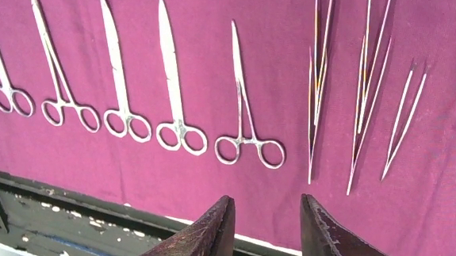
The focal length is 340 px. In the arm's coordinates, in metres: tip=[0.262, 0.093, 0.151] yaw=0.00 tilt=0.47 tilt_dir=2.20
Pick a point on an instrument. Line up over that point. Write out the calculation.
Instrument: pixel (13, 92)
Spot straight below the gripper: (319, 102)
Gap right in the image ≈ -0.322 m
Gap up in the image ≈ -0.025 m, after correcting for the viewing angle (in raw pixels, the point is above the landing spot)
Image right, in the arm's axes = (cos(yaw), sin(yaw)) = (cos(0.00), sin(0.00)) = (1.000, 0.000)
Image up, in the arm's axes = (-sin(yaw), cos(yaw)) = (0.000, 1.000)
Move = gap right × image right + gap up × image up = -0.322 × (1.000, 0.000) + (-0.025) × (0.000, 1.000) = (-0.322, -0.025) m
Goal = tip + move = (0.262, 0.093) + (-0.322, -0.025) = (-0.060, 0.068) m
Distance to move = √((-0.322)² + (-0.025)²) = 0.323 m
Lined up before the move (within 0.02 m)? 0.323 ≥ 0.02, so no
